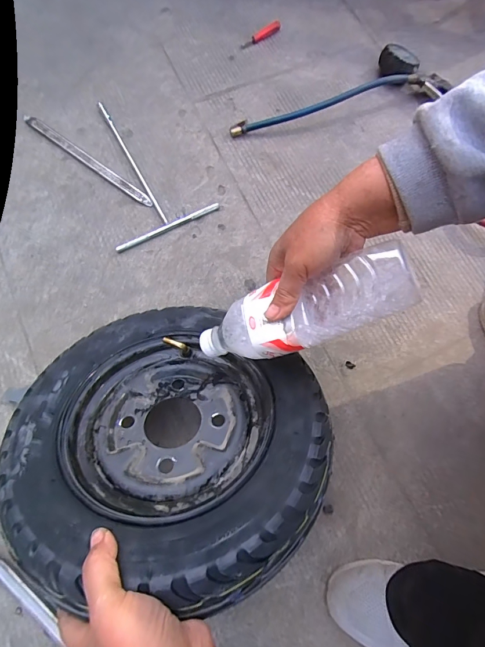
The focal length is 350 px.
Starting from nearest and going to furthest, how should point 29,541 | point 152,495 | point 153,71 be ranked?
point 29,541 → point 152,495 → point 153,71

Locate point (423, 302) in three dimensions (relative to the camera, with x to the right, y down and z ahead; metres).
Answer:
(0.283, -0.033, 0.548)

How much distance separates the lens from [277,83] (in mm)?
668

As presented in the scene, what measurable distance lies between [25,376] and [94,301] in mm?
142

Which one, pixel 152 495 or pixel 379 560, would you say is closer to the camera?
pixel 152 495

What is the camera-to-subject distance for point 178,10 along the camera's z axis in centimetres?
71.5

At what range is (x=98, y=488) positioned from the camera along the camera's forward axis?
0.325m

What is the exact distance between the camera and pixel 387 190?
27.4cm

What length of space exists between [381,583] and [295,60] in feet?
2.839

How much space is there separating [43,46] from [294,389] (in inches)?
31.14

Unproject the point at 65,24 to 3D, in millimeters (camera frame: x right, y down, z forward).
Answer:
(-349, -589, 690)

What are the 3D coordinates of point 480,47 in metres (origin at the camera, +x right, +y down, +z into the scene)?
(0.489, -0.565, 0.720)

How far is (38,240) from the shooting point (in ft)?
1.834

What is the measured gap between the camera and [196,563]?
26.0cm

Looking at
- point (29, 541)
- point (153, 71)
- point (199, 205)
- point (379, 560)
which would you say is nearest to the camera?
point (29, 541)

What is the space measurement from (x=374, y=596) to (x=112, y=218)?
631mm

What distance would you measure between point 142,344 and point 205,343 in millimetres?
94

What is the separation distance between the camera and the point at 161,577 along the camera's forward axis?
25.5 centimetres

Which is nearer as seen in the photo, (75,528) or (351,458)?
(75,528)

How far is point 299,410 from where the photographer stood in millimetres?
353

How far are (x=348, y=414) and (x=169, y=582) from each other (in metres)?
0.326

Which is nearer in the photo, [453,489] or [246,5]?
[453,489]

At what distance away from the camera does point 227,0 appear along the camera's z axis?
733mm
